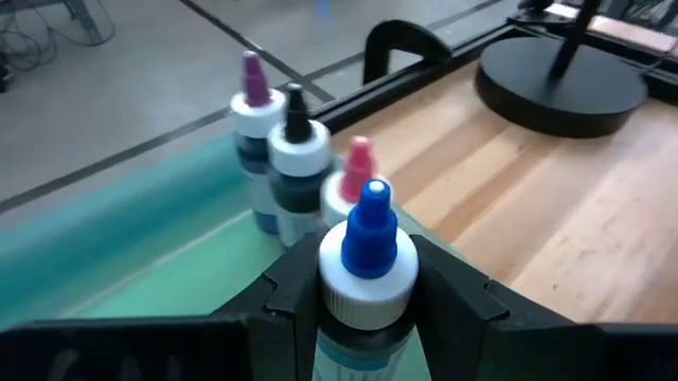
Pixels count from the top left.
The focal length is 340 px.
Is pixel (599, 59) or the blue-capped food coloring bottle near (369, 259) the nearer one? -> The blue-capped food coloring bottle near (369, 259).
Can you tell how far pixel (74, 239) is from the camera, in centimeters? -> About 21.1 centimeters.
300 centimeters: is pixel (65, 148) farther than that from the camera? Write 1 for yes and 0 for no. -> 0
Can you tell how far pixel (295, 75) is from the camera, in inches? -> About 78.2 inches.
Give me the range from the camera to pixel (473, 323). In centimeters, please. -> About 6.3 centimeters.
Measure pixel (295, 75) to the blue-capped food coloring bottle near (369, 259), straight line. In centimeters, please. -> About 204.7 centimeters.
